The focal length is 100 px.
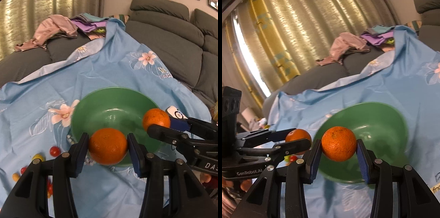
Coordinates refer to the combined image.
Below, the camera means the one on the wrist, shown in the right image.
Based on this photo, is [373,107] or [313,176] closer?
[313,176]

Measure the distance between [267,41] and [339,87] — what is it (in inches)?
39.51

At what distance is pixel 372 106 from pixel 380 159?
19.3 centimetres

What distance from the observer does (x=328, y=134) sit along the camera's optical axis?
4.26 inches

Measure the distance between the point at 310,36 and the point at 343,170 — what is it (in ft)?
3.682

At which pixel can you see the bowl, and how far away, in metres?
(373,117), 0.255 metres

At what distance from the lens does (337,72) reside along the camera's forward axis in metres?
0.612

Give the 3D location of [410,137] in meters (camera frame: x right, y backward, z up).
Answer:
(0.188, -0.186, -0.066)

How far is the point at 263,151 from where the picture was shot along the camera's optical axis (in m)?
0.094

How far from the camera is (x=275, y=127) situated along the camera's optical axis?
23.88 inches

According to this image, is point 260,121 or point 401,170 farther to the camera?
point 260,121

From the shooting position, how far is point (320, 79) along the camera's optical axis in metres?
0.633

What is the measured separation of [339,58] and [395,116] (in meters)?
0.535

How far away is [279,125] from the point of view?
61.2 centimetres

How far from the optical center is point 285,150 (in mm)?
112

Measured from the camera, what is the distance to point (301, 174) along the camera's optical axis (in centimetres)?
6.5

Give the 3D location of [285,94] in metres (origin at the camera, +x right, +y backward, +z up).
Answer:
(-0.312, -0.649, 0.099)

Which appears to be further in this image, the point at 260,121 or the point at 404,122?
the point at 260,121
